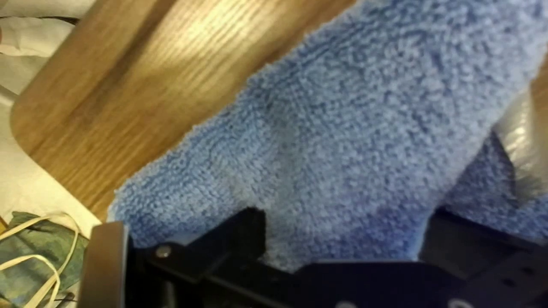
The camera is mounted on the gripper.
Question: Depth comparison between the point at (x=254, y=235) and the point at (x=480, y=206): which is farther? Format: JSON
Answer: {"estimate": "point at (x=480, y=206)"}

Question: Camera distance of the point at (x=336, y=187) (inches)? Format: JSON
Answer: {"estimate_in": 4.5}

Question: How far is the blue terry towel at (x=364, y=106) from me, looking through this camera (inches)? Format: JSON
Answer: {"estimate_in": 4.1}

Question: what depth is the point at (x=444, y=64) at
(Unit: inches) Format: JSON
Answer: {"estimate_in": 3.7}

Question: What distance is the point at (x=380, y=122) from the camera at (inches)? Format: JSON
Answer: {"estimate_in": 4.1}

Question: How far apart, point to point, are the blue terry towel at (x=364, y=106) and the point at (x=296, y=149) (inches)? Format: JSON
Answer: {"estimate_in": 1.1}

Question: From where this photo was taken, how far away is the point at (x=203, y=244) (inches)? Format: JSON
Answer: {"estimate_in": 4.3}

Question: how far away is the point at (x=296, y=149) from the camera in this shot
(Unit: inches) Format: JSON
Answer: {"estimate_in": 4.6}

